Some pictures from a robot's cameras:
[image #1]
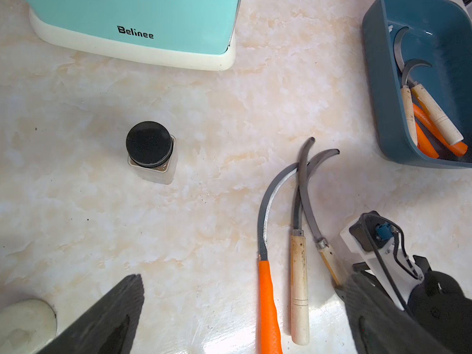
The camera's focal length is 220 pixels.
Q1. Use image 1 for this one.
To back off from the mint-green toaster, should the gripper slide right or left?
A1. right

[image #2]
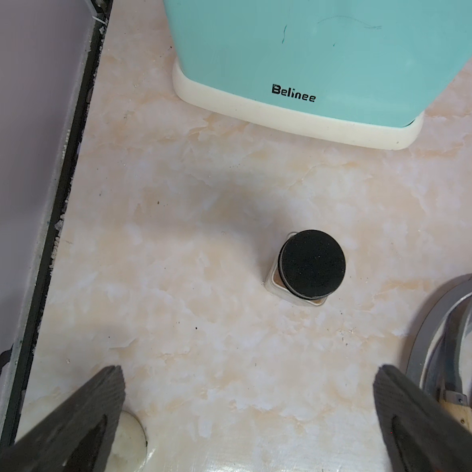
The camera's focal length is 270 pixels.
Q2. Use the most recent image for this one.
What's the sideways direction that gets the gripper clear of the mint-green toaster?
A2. left

